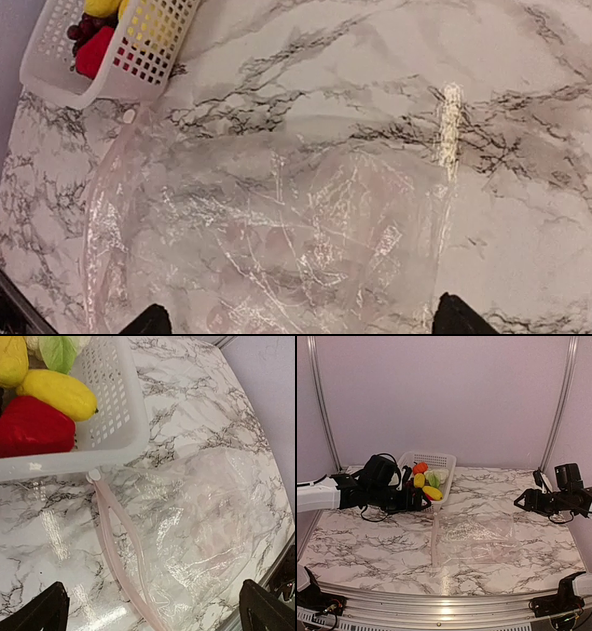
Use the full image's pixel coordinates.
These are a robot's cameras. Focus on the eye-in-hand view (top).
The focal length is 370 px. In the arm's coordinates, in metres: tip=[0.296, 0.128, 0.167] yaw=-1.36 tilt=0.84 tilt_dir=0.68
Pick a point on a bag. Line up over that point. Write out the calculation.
Bag: at (283, 249)
Spot straight below the gripper: (408, 270)
Error right in the image ≈ -0.098 m
Error up in the image ≈ 0.018 m
Image right, in the arm's axes = (cos(yaw), sin(yaw)) = (cos(-1.36), sin(-1.36)) = (0.209, -0.978)
Image up, in the arm's axes = (-sin(yaw), cos(yaw)) = (0.978, 0.209)
Move = error right × image right + error up × image up = -0.098 × (0.209, -0.978) + 0.018 × (0.978, 0.209) = (-0.003, 0.100) m
Goal = tip + move = (0.296, 0.128) + (-0.003, 0.100) = (0.293, 0.228) m
Distance to move = √((-0.003)² + 0.100²) = 0.100 m
Lined up before moving (within 0.02 m)? 0.100 ≥ 0.02, so no
